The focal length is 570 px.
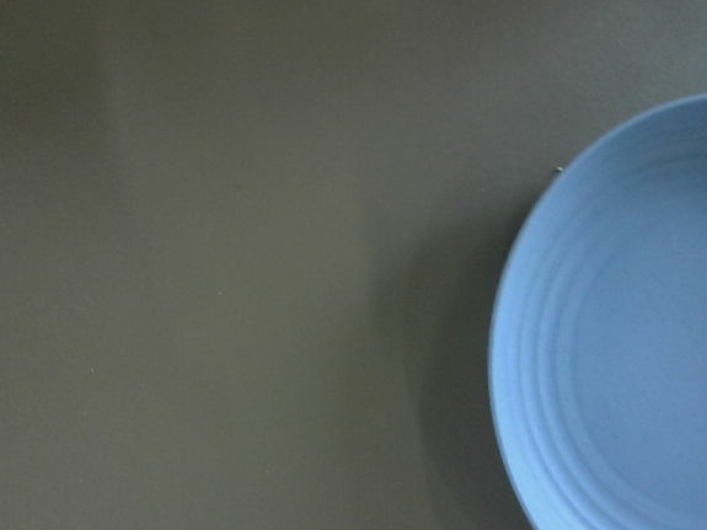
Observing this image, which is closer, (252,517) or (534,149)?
(252,517)

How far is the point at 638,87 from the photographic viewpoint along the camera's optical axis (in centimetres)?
26.3

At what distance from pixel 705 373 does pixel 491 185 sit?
125mm

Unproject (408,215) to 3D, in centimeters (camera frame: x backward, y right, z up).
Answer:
(-25.1, 2.4, 2.1)

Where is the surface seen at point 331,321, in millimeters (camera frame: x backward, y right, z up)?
(-246, -10, -24)

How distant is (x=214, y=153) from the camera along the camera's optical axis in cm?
24.7

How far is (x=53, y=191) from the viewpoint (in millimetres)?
241

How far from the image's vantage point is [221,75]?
0.249 metres

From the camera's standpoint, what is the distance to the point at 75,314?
0.238 metres

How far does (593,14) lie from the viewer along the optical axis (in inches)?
10.38

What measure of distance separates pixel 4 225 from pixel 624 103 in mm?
276

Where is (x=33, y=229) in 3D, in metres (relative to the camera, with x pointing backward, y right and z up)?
(-0.239, -0.135, 0.015)

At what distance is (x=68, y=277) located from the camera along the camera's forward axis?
0.239 metres

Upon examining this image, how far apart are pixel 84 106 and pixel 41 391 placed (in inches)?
4.80

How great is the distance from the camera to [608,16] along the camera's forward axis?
0.264 m

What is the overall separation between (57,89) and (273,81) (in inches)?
3.62

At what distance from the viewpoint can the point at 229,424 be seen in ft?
0.786

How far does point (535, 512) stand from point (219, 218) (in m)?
0.174

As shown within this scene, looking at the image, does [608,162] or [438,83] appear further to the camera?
[438,83]

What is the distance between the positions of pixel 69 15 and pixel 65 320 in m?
0.131
